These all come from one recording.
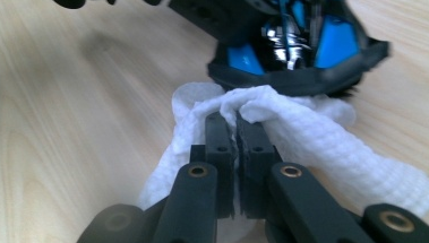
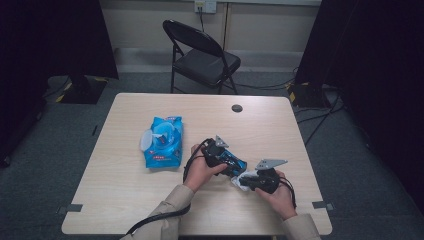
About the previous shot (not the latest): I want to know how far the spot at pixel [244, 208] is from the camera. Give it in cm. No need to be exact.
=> 8 centimeters.
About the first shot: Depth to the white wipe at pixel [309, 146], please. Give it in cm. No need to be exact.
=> 8 centimeters.
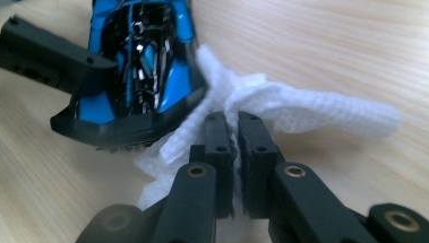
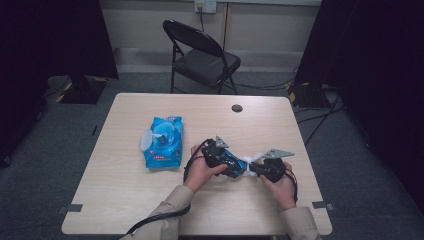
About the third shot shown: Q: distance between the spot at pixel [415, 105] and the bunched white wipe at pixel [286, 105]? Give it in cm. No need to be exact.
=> 8 centimeters.
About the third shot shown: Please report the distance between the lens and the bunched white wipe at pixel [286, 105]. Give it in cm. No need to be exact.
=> 9 centimeters.
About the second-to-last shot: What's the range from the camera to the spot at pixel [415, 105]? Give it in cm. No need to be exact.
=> 13 centimeters.
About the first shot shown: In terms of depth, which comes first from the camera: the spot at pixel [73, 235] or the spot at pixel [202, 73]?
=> The spot at pixel [73, 235].
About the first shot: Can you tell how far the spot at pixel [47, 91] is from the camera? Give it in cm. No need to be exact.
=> 17 centimeters.
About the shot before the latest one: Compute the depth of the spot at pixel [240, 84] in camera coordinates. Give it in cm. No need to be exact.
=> 10 centimeters.
